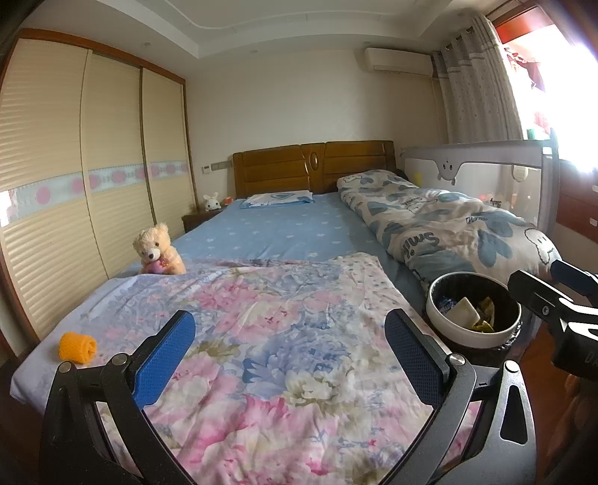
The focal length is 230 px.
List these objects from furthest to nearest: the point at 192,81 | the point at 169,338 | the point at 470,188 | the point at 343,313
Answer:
the point at 192,81 → the point at 470,188 → the point at 343,313 → the point at 169,338

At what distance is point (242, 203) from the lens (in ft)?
7.069

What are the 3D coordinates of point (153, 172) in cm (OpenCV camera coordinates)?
(-131.0, -70.9, 190.1)

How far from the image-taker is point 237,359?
30.4 centimetres

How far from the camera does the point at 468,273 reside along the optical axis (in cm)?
38.1

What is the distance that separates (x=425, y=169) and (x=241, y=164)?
1875 mm

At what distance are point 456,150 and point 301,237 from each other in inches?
44.63

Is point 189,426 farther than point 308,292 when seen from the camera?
No

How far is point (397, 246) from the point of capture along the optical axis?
0.670 metres

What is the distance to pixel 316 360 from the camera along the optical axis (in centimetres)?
28.8

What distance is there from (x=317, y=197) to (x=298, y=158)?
0.507 metres

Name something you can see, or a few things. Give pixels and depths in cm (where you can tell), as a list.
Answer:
- bed [284,231]: 123.3 cm
- orange foam net [77,347]
- floral sheet [262,336]: 35.3 cm
- trash bin [472,338]: 24.0 cm

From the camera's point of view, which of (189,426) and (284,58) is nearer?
(189,426)

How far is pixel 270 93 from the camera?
218.8cm

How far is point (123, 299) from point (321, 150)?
89.15 inches

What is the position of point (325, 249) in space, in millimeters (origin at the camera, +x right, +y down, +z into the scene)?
(152, 16, 924)

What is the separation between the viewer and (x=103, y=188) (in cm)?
129.1

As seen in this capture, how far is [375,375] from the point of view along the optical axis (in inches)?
9.52
